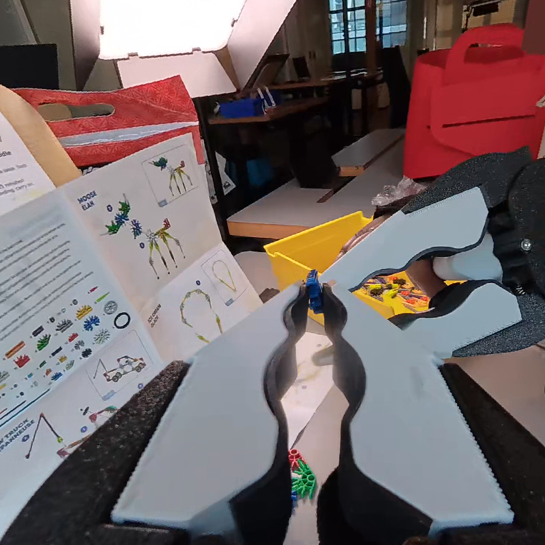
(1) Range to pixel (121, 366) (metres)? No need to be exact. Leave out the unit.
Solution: 0.45
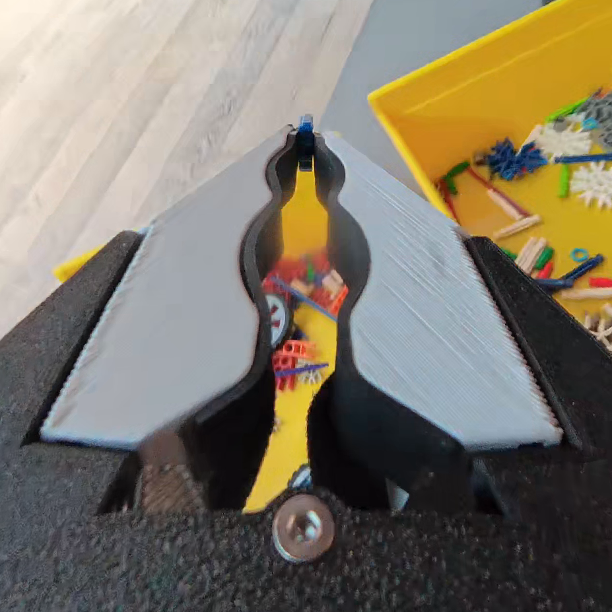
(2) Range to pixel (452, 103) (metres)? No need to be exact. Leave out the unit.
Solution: 0.35
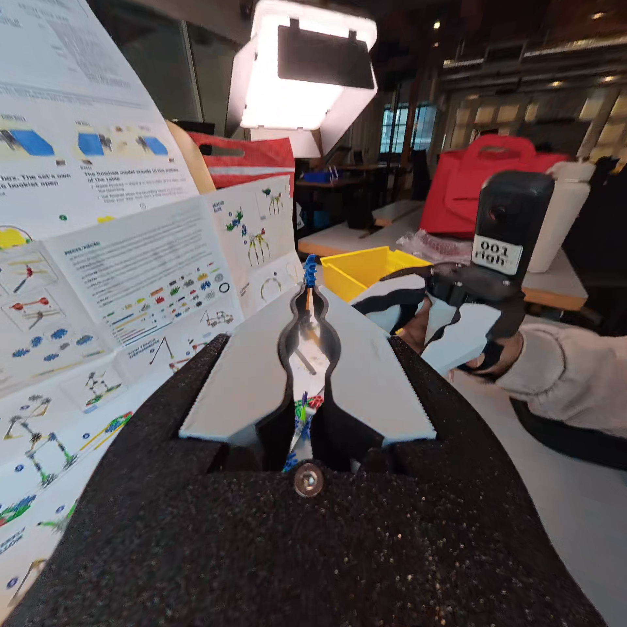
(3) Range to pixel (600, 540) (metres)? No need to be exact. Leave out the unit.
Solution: 0.26
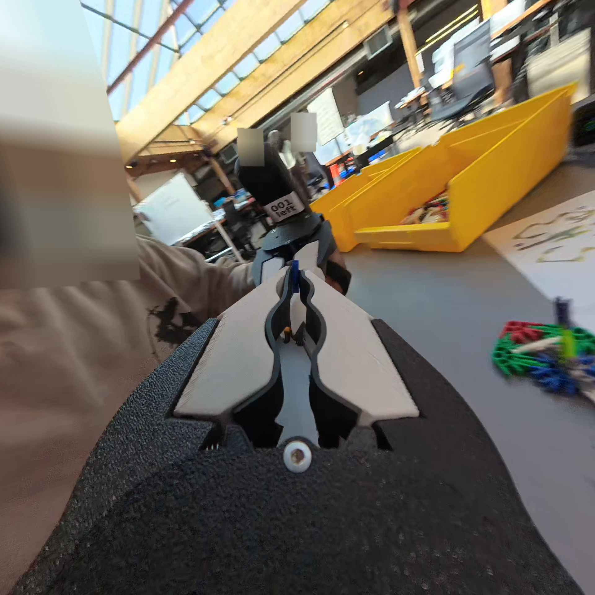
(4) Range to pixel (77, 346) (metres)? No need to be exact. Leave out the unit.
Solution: 0.28
